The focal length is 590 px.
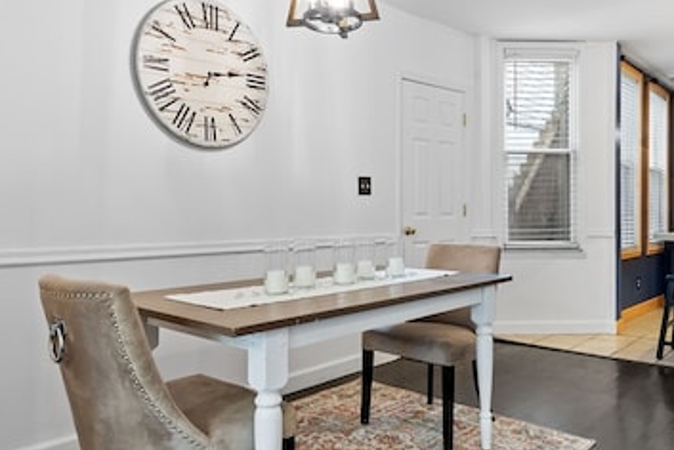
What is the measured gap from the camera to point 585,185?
198 inches

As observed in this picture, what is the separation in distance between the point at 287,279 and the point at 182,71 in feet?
4.26

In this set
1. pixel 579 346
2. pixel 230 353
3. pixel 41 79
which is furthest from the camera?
pixel 579 346

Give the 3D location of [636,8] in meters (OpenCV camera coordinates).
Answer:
(2.22, -1.60, 4.12)

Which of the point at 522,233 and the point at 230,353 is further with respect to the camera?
the point at 522,233

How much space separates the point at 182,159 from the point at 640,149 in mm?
4938

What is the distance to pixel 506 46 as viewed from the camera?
5.01 metres

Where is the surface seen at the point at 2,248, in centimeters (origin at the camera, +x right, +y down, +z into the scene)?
(-132, 9, 249)

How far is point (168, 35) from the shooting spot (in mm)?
2928

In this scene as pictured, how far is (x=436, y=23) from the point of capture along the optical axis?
4.56 m

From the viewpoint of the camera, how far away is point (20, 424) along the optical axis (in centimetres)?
257

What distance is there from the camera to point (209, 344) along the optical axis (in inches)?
124

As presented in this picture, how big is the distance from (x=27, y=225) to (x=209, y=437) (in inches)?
53.6

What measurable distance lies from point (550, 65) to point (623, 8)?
974 mm

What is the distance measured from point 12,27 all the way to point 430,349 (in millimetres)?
2221

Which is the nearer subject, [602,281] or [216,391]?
[216,391]

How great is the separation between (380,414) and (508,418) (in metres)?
0.67

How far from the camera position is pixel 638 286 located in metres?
5.85

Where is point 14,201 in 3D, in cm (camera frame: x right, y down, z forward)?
(-129, -10, 252)

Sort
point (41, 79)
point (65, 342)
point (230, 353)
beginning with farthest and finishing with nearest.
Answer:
point (230, 353) > point (41, 79) > point (65, 342)

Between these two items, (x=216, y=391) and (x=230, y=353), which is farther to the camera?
(x=230, y=353)

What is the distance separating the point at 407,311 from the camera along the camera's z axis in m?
2.23

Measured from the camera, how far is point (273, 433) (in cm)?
172
